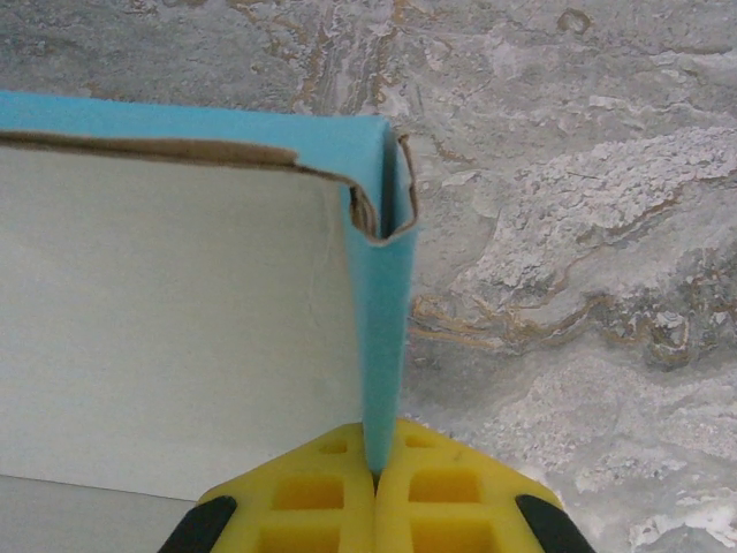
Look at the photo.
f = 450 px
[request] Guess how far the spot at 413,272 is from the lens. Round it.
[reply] Roughly 18cm.
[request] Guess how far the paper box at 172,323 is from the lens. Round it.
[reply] Roughly 15cm.
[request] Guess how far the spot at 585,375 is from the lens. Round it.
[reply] Roughly 18cm.
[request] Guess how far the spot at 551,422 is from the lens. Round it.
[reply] Roughly 18cm.
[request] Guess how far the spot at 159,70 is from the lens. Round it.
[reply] Roughly 17cm.
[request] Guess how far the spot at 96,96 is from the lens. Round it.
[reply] Roughly 17cm.
